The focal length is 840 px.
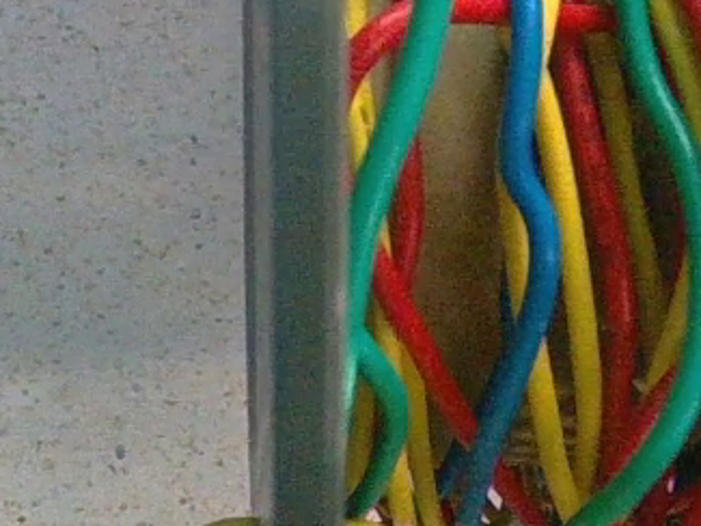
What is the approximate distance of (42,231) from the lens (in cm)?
32.9

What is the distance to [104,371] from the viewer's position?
1.037ft

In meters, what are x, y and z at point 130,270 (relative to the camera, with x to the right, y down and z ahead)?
(-0.090, 0.003, 0.336)

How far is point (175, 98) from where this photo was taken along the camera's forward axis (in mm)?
376

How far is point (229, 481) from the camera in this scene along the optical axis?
1.038 feet

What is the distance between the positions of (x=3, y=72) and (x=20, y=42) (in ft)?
0.059

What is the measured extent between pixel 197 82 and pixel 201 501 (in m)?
0.188

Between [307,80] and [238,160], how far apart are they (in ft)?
1.120

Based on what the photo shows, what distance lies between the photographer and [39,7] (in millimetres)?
370

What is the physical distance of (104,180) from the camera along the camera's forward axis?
34.8cm

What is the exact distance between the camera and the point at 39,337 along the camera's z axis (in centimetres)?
31.2

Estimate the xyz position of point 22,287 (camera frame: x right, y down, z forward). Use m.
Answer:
(-0.127, 0.010, 0.317)

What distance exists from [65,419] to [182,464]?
0.153 feet

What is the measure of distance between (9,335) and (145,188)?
8.5cm

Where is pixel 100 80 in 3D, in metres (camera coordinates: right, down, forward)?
(-0.111, -0.081, 0.366)

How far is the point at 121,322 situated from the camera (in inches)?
12.85

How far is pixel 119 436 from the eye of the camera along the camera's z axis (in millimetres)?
309
